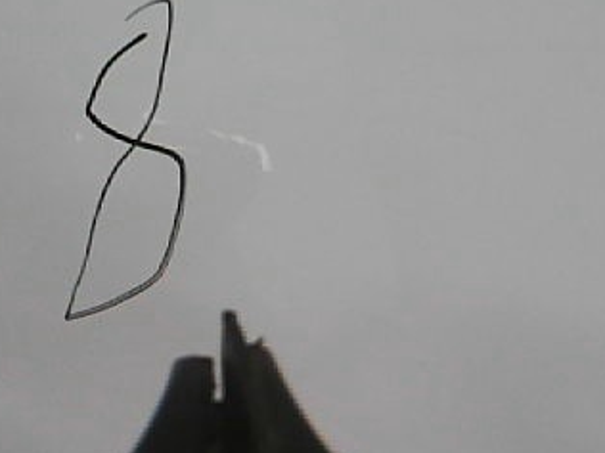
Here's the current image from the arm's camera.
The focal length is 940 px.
(1) Is the point at (192, 159) located more distant from the camera compared to the point at (560, 366)?
Solution: Yes
(2) Is the point at (328, 392) in excess of 0.6 m from the lens?
Solution: No
(3) The point at (349, 371) and the point at (238, 293): distance? Report lengths in metres.
Solution: 0.064
(4) How far does the camera sit from the point at (238, 293)? Report lengths in metres.
Solution: 0.435
(5) Estimate depth: the point at (349, 371). Report lengths in metres.
Solution: 0.408
(6) Find out if the point at (515, 146) is farther than 0.2 m from the camera
Solution: Yes
